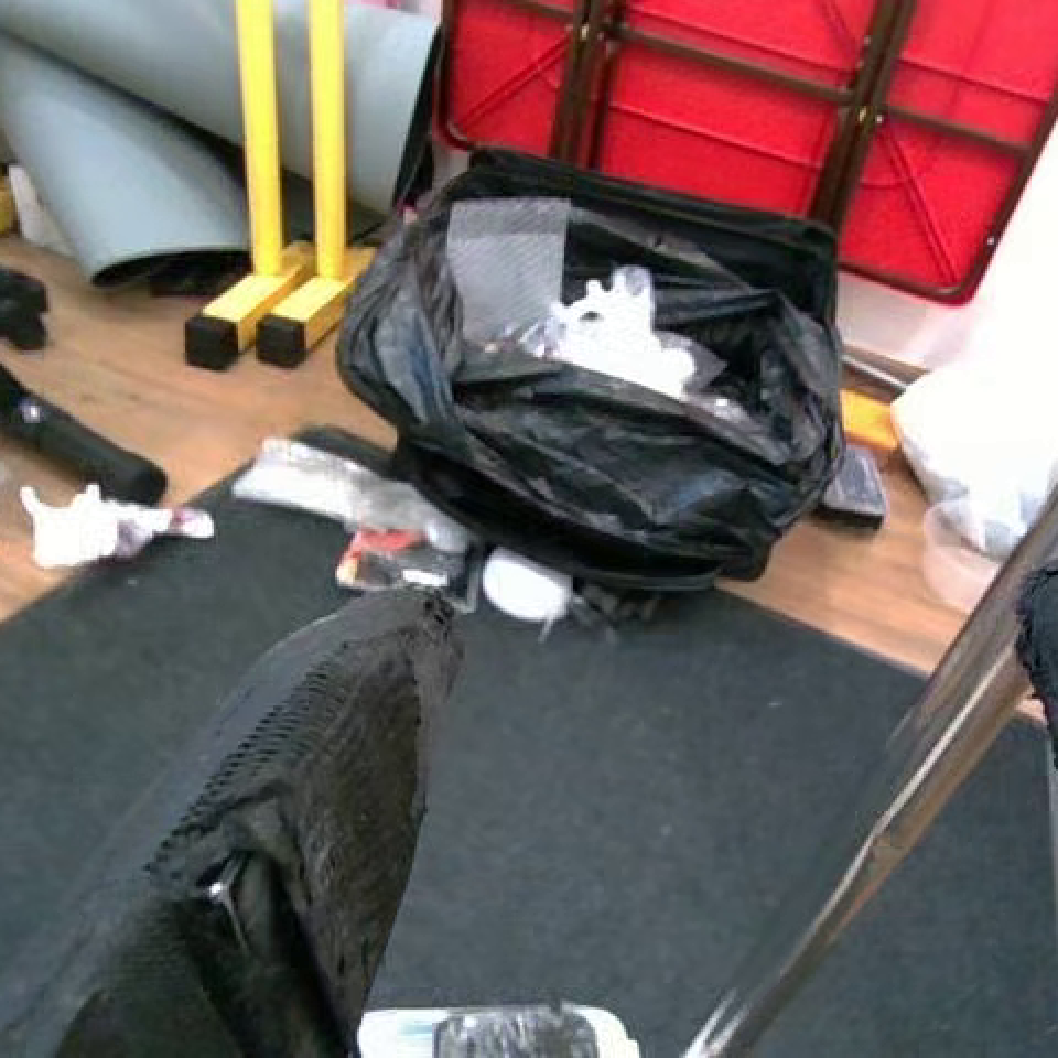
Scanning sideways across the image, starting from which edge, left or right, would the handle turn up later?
right

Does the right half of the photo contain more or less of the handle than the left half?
less

